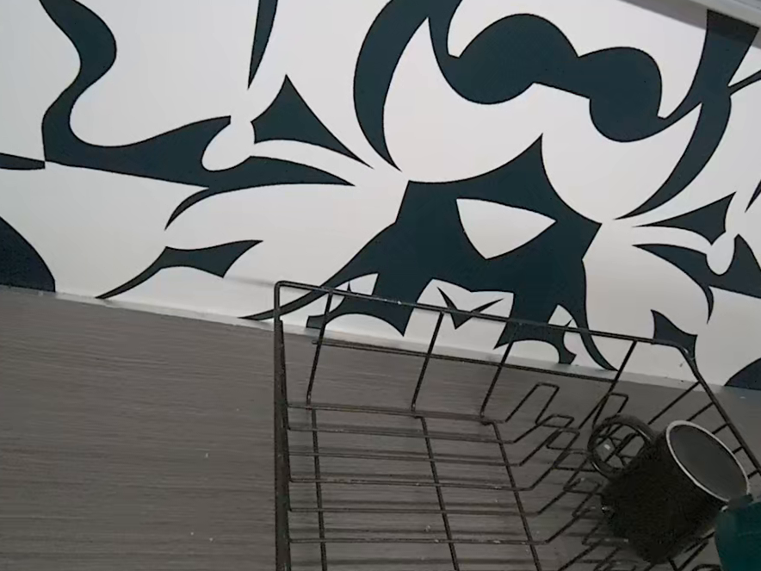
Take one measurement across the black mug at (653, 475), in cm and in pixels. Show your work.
Real span ≈ 11.6 cm
Edges: (604, 513), (710, 433)
Span in the image = √((710 − 604)² + (513 − 433)²) = 133 px
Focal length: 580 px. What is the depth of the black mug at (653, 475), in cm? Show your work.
Distance = focal length × real span ÷ span in the image = 580 × 11.6 ÷ 133 = 50.6 cm
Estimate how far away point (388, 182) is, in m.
0.561
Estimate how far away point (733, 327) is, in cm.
79.1
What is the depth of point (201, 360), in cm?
56.0
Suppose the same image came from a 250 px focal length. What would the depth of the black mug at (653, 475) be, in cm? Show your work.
Distance = focal length × real span ÷ span in the image = 250 × 11.6 ÷ 133 = 21.8 cm
